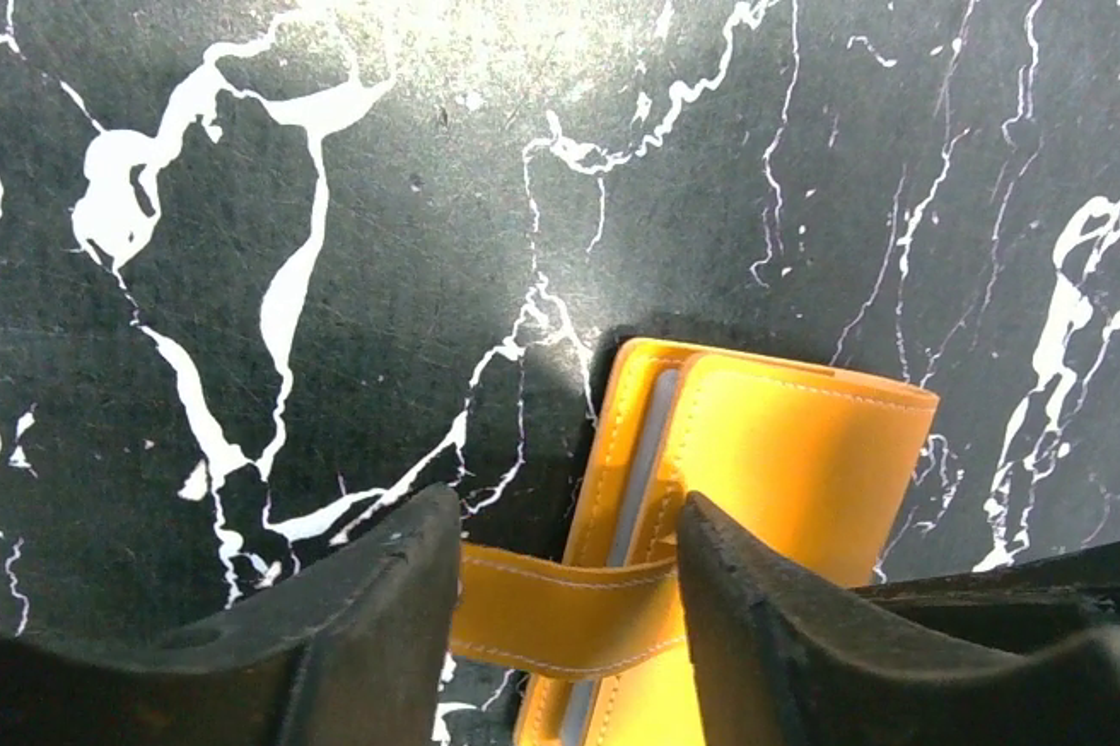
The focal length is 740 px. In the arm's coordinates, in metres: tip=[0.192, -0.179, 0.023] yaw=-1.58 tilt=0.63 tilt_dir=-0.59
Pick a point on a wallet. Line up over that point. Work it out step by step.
Wallet: pixel (787, 436)
Going straight down, the gripper lands at: (547, 484)
Error right in the image ≈ 0.047 m
Error up in the image ≈ 0.011 m
Image right, in the arm's axes = (cos(yaw), sin(yaw)) = (cos(-1.58), sin(-1.58)) = (-0.009, -1.000)
Image up, in the arm's axes = (-sin(yaw), cos(yaw)) = (1.000, -0.009)
Move = error right × image right + error up × image up = 0.047 × (-0.009, -1.000) + 0.011 × (1.000, -0.009) = (0.011, -0.047) m
Goal = tip + move = (0.192, -0.179) + (0.011, -0.047) = (0.203, -0.226) m
Length of the move = √(0.011² + (-0.047)²) = 0.048 m
Already lined up (within 0.02 m)? 0.048 ≥ 0.02, so no
